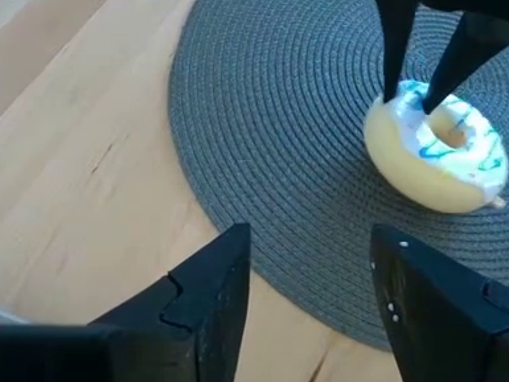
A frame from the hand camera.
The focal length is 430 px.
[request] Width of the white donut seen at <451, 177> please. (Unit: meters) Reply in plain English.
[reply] I'd say 0.083 metres.
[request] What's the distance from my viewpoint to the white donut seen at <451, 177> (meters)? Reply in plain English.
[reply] About 0.228 metres from the camera.
